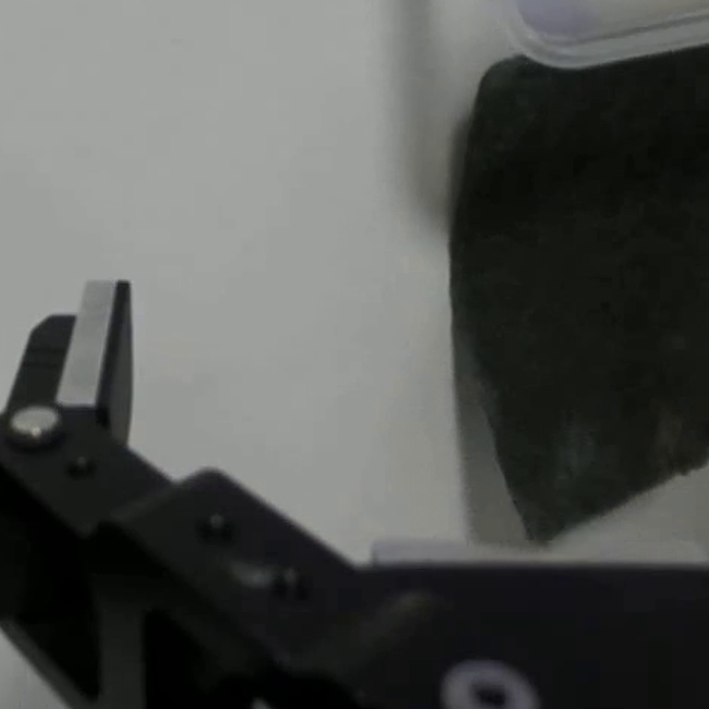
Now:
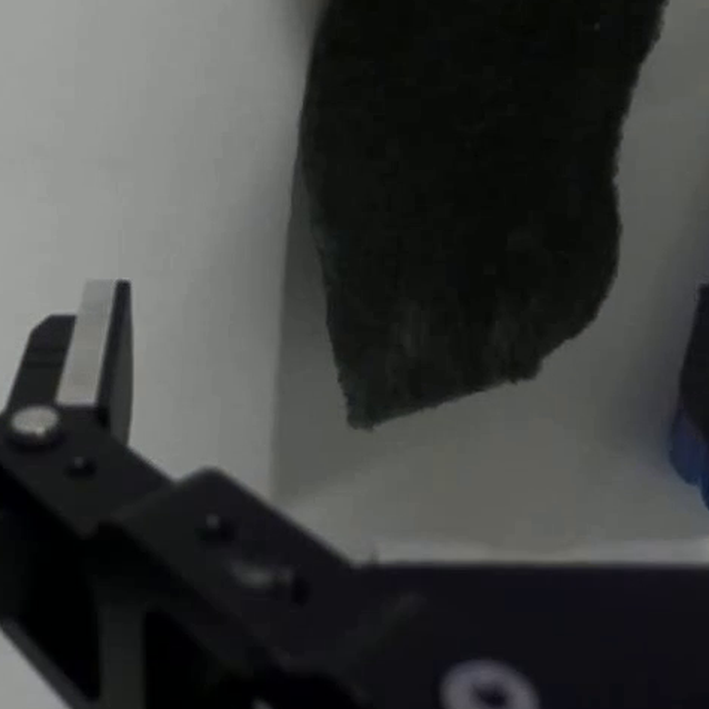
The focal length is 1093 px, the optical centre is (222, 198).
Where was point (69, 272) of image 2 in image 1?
[277, 450]
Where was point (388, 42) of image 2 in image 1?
[518, 218]
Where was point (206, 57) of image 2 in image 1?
[360, 269]
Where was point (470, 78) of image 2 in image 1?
[603, 224]
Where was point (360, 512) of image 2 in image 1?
hidden
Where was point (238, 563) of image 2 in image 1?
on the gripper
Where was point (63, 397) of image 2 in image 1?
on the gripper
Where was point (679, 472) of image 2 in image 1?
out of view
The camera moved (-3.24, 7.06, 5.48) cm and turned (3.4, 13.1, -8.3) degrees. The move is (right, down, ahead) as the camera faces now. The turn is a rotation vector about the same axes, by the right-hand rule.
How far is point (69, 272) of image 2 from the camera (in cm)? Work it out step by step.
Same point in image 1: (277, 450)
Lens distortion: small
Without the rotation = (277, 450) rotated by (-3.4, -13.1, 8.3) degrees = (-19, 512)
Disparity in y = 512 - 272 = 240 px
Pixels from centre = 512 - 198 = 314 px
Depth = (focal length * move down - pixels from centre * move ahead) / disparity = (1093 * 7.06 - 314 * 5.48) / 240 = (7716.58 - 1720.72) / 240 = 5995.86 / 240 = 25.0 cm
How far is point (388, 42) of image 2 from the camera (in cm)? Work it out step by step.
Same point in image 1: (518, 218)
Lens distortion: small
Without the rotation = (518, 218) rotated by (-3.4, -13.1, 8.3) degrees = (252, 305)
Disparity in y = 305 - 42 = 263 px
Pixels from centre = 305 - 198 = 107 px
Depth = (focal length * move down - pixels from centre * move ahead) / disparity = (1093 * 7.06 - 107 * 5.48) / 263 = (7716.58 - 586.36) / 263 = 7130.22 / 263 = 27.1 cm
